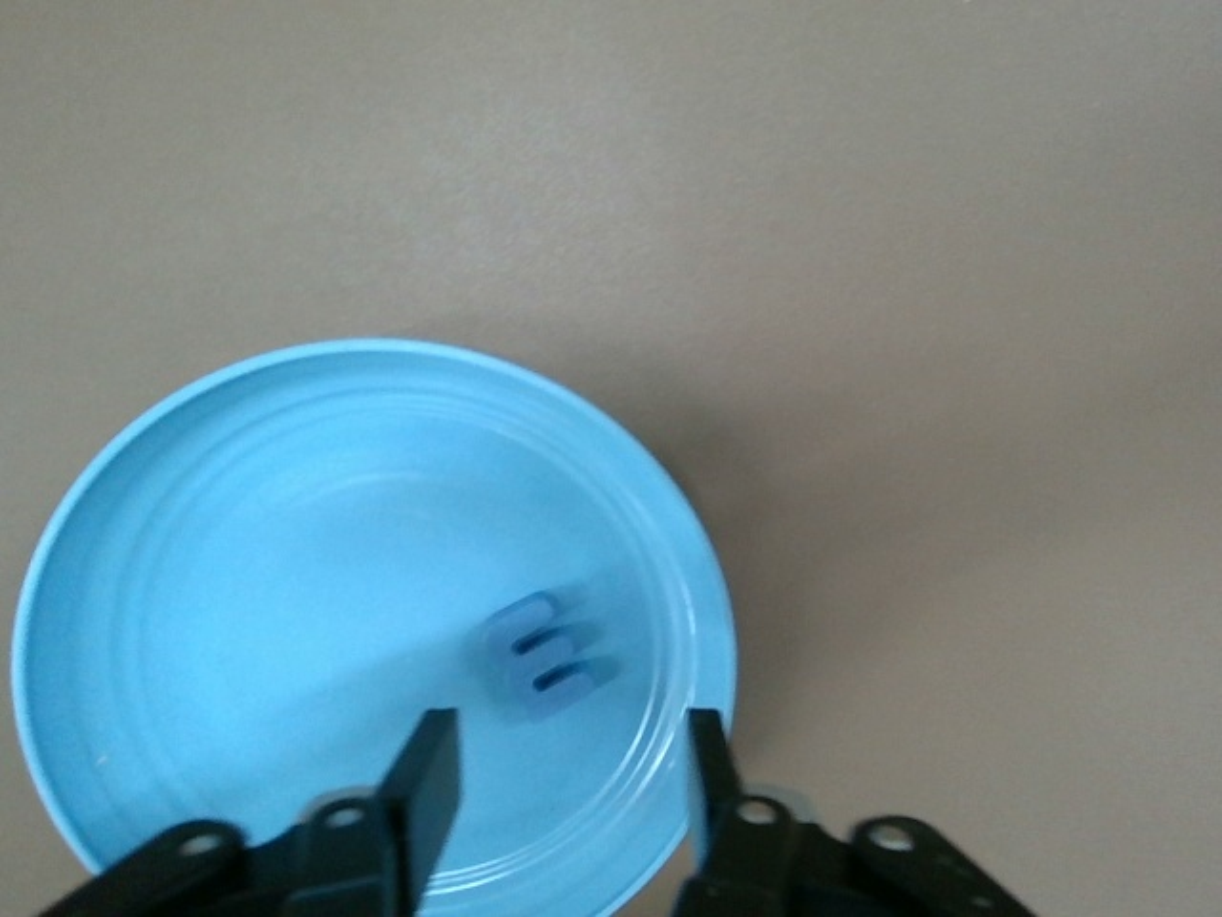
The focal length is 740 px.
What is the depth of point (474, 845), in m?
0.24
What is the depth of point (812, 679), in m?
0.25
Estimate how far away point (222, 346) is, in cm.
21.2
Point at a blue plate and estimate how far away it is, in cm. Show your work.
Position in the image: (273, 574)
Endpoints: (29, 574), (735, 670)
Apparent size = sqrt((735 - 29)**2 + (670 - 574)**2) = 712 px
Physical size ~ 19.2 cm
Depth = focal length * physical size / apparent size = 740 * 19.2 / 712 = 20.0 cm
